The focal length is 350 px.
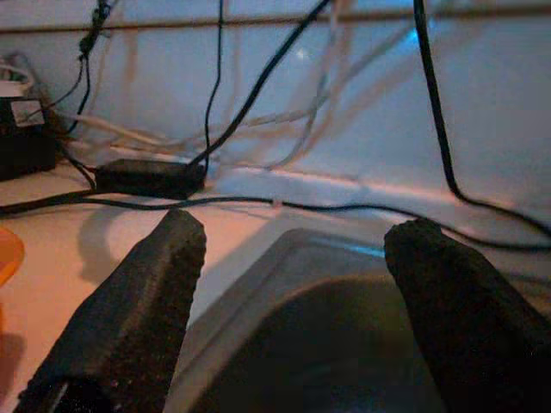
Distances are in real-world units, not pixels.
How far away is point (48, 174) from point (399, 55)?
1.658ft

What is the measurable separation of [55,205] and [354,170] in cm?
34.1

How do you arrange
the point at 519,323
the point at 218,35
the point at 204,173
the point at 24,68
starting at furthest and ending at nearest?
the point at 24,68, the point at 204,173, the point at 218,35, the point at 519,323

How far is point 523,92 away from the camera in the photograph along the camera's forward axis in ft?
0.944

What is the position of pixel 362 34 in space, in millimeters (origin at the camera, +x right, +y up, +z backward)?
(82, 158, -319)

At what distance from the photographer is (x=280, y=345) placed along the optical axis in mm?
244

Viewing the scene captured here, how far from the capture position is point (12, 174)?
1.578 ft

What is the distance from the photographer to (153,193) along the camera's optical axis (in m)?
0.423

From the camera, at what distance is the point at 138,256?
0.075 meters

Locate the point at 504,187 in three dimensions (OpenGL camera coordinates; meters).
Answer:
(0.216, 0.015, -0.318)

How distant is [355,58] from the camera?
33.1 cm

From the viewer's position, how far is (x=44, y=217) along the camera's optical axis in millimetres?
372

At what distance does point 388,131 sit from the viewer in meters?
0.345

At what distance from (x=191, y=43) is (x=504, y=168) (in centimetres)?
35.9

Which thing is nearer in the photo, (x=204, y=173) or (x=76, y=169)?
(x=204, y=173)

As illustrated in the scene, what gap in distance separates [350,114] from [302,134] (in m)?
0.059

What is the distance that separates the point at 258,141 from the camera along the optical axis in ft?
1.347

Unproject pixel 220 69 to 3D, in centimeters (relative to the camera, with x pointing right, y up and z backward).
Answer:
(-6.3, 15.6, -39.6)

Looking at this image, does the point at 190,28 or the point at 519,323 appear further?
the point at 190,28

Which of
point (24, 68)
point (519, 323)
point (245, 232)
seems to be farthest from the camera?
point (24, 68)

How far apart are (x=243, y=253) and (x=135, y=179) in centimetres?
20.3

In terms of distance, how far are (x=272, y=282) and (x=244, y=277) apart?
2.2cm

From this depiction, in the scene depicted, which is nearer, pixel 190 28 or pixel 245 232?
pixel 245 232
